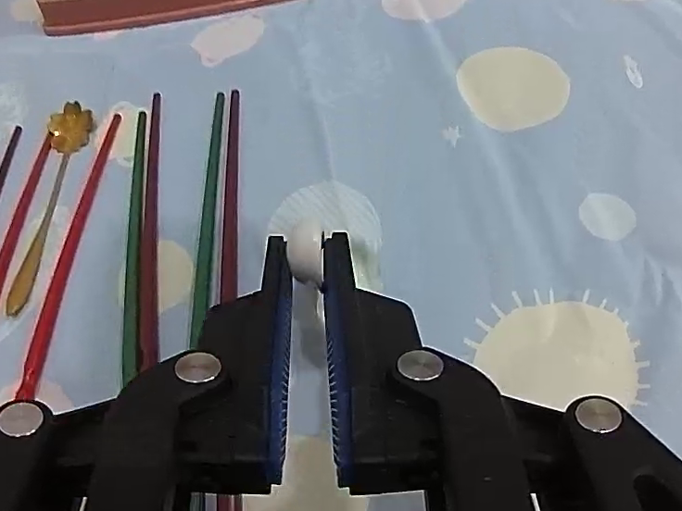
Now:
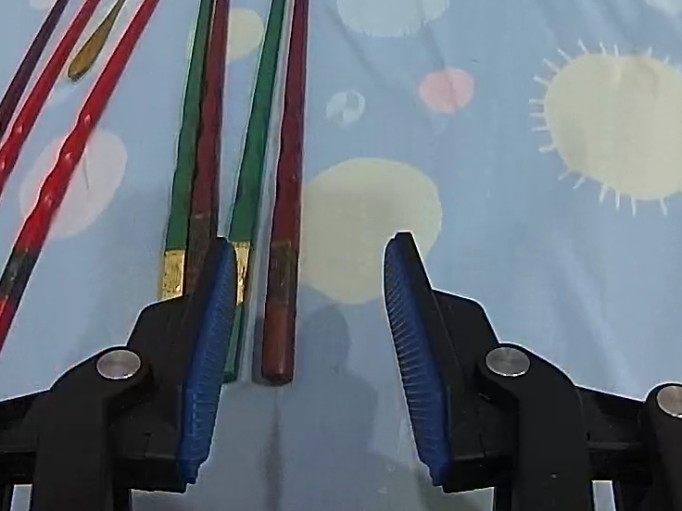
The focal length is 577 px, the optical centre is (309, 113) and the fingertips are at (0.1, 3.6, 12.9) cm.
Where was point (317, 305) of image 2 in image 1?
out of view
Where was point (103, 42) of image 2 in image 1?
[37, 269]
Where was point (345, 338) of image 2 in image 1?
out of view
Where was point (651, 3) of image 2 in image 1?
[594, 229]
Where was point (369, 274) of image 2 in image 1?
out of view
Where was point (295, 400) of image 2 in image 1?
out of view
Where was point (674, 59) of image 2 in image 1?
[611, 302]
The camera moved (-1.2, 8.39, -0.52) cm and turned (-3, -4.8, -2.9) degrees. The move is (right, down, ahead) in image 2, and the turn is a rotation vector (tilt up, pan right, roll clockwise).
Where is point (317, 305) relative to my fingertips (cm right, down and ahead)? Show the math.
Match in image 1: out of view, so can't triangulate
Depth ≈ 15.0 cm
Right of the camera ≈ 0.2 cm
Down from the camera ≈ 5.2 cm
Offset = (right, down, depth) - fingertips = (0.2, 5.2, 15.0) - (0.1, 3.6, 12.9) = (0.1, 1.6, 2.1) cm
Between the fingers? no
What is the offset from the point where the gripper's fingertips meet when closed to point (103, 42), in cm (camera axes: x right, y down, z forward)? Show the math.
Match in image 1: (37, 269)
Lens distortion: too large to triangulate
Depth ≈ 24.9 cm
Right of the camera ≈ -9.4 cm
Down from the camera ≈ -3.2 cm
Offset = (right, down, depth) - fingertips = (-9.4, -3.2, 24.9) - (0.1, 3.6, 12.9) = (-9.5, -6.8, 12.0) cm
Between the fingers? no
